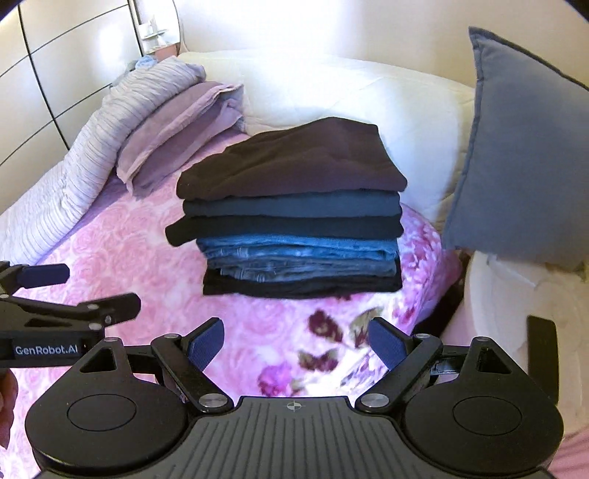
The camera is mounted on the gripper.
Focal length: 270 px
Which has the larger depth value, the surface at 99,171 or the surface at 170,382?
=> the surface at 99,171
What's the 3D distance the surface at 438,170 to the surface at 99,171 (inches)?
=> 37.3 in
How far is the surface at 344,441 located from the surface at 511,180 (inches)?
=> 21.6 in
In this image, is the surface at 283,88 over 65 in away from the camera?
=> no
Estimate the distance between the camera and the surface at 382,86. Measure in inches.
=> 20.6 in
